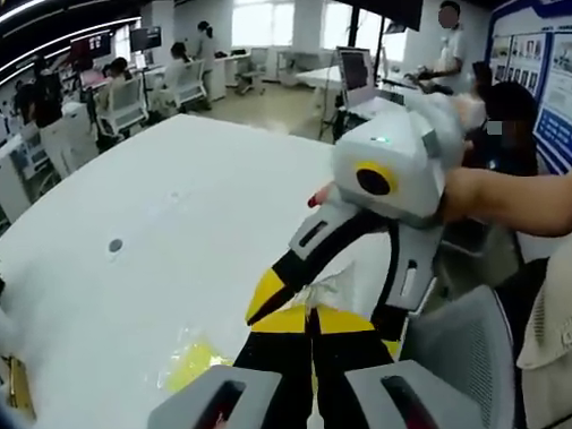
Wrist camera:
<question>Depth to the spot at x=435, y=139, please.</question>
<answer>Looks like 0.11 m.</answer>
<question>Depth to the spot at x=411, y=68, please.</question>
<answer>Depth: 3.34 m.</answer>
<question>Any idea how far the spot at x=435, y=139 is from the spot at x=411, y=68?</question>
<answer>Close to 4.68 m.</answer>
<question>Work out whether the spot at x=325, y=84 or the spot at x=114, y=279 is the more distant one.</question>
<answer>My answer is the spot at x=325, y=84.</answer>
